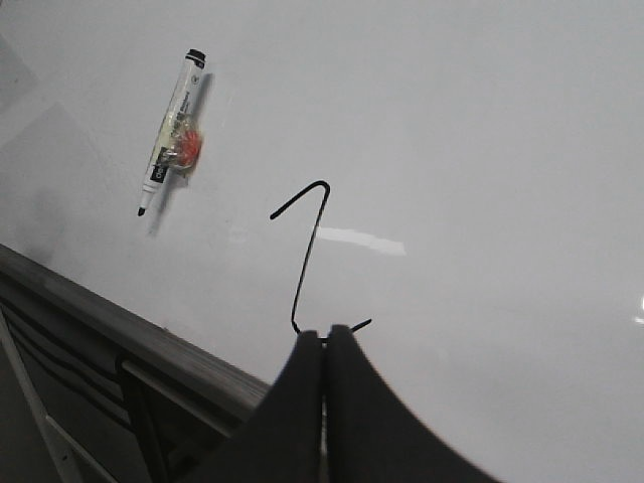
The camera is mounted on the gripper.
[INFO] straight-line distance the spot at column 235, row 20 to the spot at column 131, row 155 (cm): 16
[INFO] the spot at column 33, row 104 to the spot at column 1, row 206 dist (cm): 14
[INFO] the spot at column 235, row 20 distance from lens (cm): 40
[INFO] nearer of the spot at column 1, row 206 and the spot at column 367, row 137: spot at column 367, row 137
[INFO] the spot at column 33, row 104 depth (from camera) (cm): 62
[INFO] relative depth the spot at column 131, row 155 wrt the spot at column 279, row 288 (cm): 14
